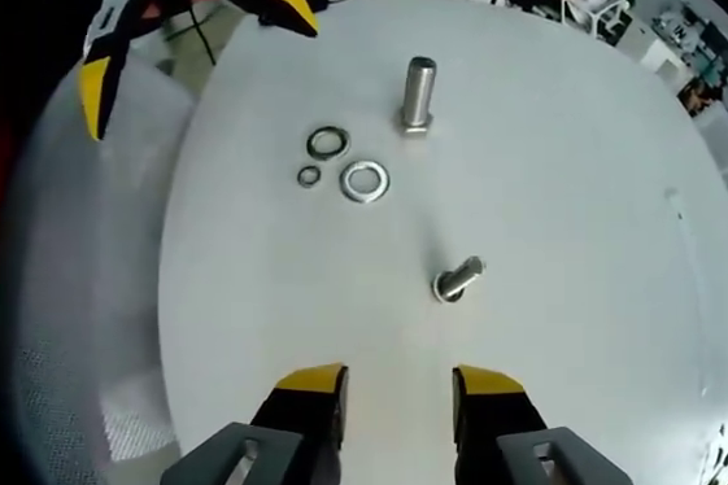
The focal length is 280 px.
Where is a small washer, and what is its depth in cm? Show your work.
Pixel: (361, 165)
Opposite edges: (340, 182), (388, 182)
Apparent size = 388 - 340 = 48 px
Actual size ≈ 3.5 cm
Depth = focal length × actual size / apparent size = 280 × 3.5 / 48 = 20.4 cm
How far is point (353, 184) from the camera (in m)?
0.192
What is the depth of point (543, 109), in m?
0.238
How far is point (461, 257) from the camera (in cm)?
17.8
